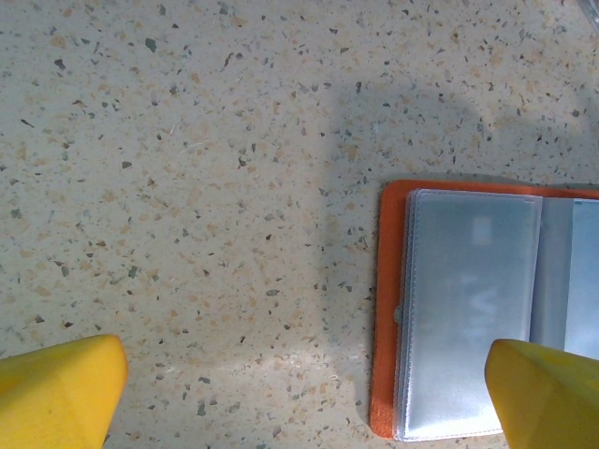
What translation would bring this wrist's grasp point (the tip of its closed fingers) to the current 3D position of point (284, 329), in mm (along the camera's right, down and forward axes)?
(-7, 4, 40)

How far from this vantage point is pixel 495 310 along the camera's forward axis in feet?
0.464

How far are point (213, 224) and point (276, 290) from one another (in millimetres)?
33

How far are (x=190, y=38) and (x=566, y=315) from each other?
0.182m

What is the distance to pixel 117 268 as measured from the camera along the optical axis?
0.389 ft

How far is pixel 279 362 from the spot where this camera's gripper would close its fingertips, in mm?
45

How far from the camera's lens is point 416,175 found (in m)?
0.143

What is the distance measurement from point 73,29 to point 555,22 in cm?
18.8

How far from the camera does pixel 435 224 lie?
0.438 feet

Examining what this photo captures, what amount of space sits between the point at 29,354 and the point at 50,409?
0.016 m

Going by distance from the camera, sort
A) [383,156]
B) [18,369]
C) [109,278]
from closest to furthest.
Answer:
[18,369] → [109,278] → [383,156]

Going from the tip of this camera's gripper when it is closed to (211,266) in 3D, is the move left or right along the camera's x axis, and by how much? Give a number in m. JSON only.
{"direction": "left", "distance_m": 0.032}

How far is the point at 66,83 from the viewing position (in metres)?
0.113

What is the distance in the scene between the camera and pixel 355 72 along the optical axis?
135 millimetres

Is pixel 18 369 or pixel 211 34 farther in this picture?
pixel 211 34

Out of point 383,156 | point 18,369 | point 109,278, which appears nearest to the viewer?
point 18,369

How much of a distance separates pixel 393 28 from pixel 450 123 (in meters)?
0.043

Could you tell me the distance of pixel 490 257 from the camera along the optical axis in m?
0.140

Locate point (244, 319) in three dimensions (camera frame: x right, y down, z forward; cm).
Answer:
(-1.9, 3.4, 13.0)

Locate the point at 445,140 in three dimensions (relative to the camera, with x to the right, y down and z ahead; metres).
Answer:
(0.059, -0.033, 0.146)

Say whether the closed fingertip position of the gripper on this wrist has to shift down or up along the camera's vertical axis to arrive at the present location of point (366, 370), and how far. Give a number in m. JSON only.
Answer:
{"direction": "down", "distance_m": 0.023}

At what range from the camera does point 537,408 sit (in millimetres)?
74

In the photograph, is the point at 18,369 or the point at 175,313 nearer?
the point at 18,369

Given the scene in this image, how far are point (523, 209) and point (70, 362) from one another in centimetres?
15.6

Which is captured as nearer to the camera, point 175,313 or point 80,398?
point 80,398

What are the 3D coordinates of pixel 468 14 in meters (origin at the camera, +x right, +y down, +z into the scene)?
(0.068, -0.085, 0.146)

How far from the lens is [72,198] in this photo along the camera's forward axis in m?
0.115
